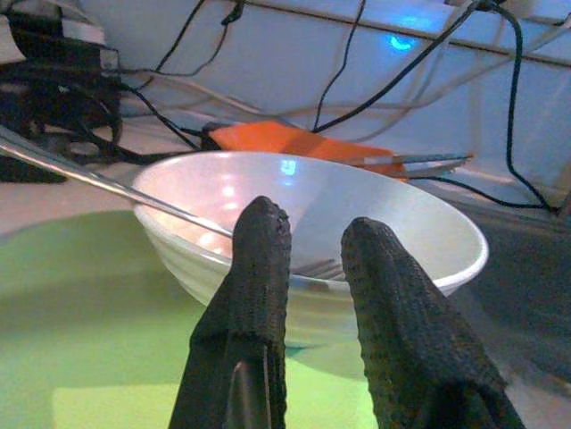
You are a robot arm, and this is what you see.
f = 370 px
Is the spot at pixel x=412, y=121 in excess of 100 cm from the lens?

no

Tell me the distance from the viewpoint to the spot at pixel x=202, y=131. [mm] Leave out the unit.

535

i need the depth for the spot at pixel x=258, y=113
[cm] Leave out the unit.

53.4

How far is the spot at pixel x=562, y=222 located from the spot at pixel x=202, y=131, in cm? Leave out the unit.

53.4

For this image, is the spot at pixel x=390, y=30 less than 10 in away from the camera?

no

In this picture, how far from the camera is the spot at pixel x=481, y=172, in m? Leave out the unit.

0.535

